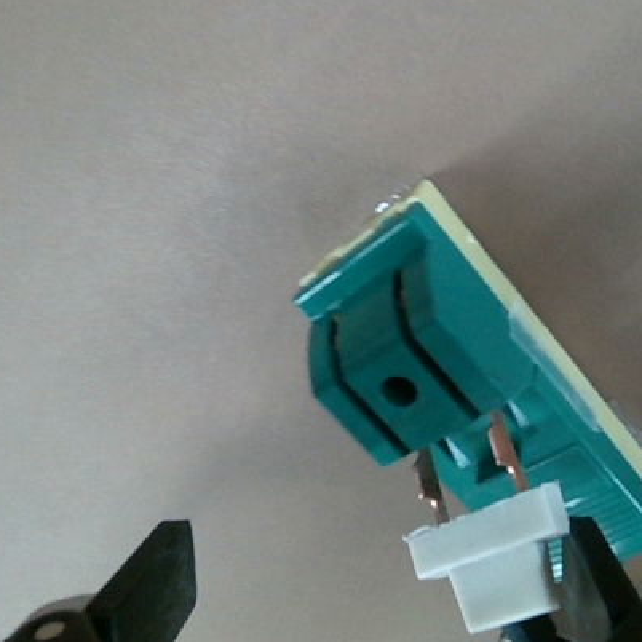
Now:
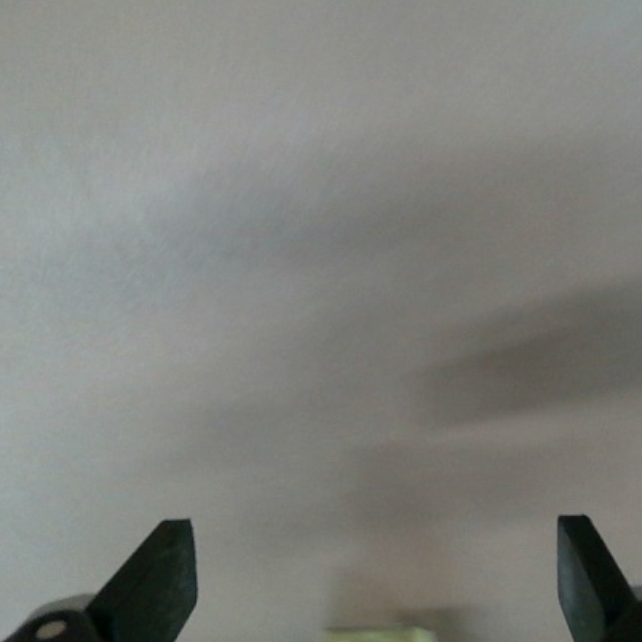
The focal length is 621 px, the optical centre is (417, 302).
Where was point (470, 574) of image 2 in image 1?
[438, 49]
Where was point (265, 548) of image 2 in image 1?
[181, 178]
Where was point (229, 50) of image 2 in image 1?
out of view
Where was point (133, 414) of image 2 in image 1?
out of view
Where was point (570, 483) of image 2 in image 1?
out of view
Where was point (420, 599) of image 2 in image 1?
[395, 137]
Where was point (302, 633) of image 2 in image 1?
[283, 287]
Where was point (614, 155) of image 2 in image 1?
out of view
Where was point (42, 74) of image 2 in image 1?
out of view
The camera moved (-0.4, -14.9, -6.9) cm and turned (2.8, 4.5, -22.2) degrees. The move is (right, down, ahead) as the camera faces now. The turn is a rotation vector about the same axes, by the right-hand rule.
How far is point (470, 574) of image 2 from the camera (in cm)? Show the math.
In image 1: (438, 49)
Lens distortion: small
With the camera's turn undone = (438, 49) rotated by (-2.8, -4.5, 22.2) degrees = (477, 101)
Parallax in y = 101 - 574 = -473 px
Pixels from centre = 101 - 302 = -201 px
Depth = (focal length * move down - pixels from centre * move ahead) / parallax = (621 * (-14.9) - (-201) * (-6.9)) / (-473) = (-9252.9 - 1386.9) / (-473) = -10639.8 / (-473) = 22.5 cm
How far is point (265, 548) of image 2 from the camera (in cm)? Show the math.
In image 1: (181, 178)
Lens distortion: small
With the camera's turn undone = (181, 178) rotated by (-2.8, -4.5, 22.2) degrees = (189, 115)
Parallax in y = 115 - 548 = -433 px
Pixels from centre = 115 - 302 = -187 px
Depth = (focal length * move down - pixels from centre * move ahead) / parallax = (621 * (-14.9) - (-187) * (-6.9)) / (-433) = (-9252.9 - 1290.3) / (-433) = -10543.2 / (-433) = 24.3 cm
